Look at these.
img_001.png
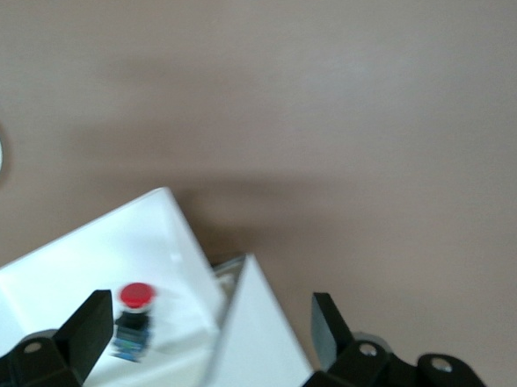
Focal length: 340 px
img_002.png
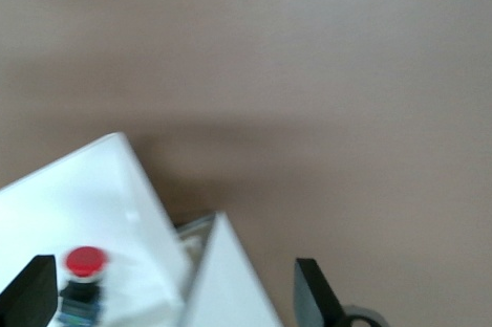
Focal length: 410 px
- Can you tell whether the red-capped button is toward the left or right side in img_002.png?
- left
